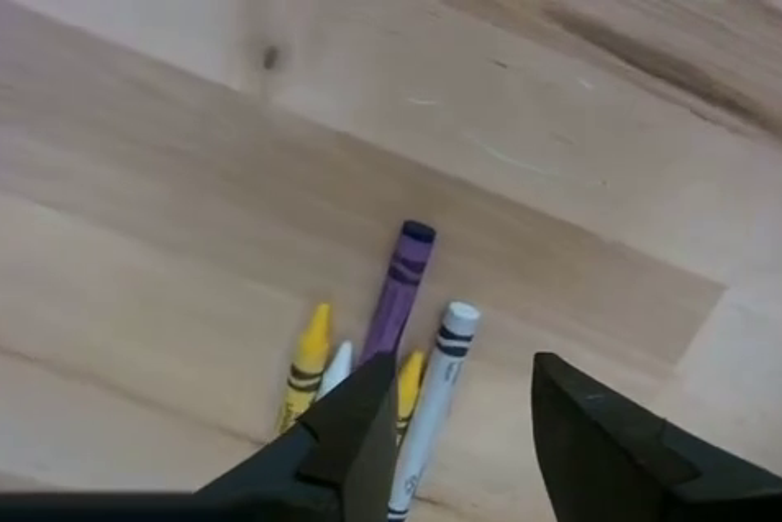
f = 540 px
Toward the white crayon near 454,335, the purple crayon near 412,255 must move in the image in this vertical direction: down.
To place the white crayon near 454,335 at the yellow crayon near 313,350, the robot would have to move it horizontally to the left in the image.
Given the location of the purple crayon near 412,255, the move that brings the yellow crayon near 313,350 there in camera terms is 0.026 m right, 0.024 m up and 0.011 m back.
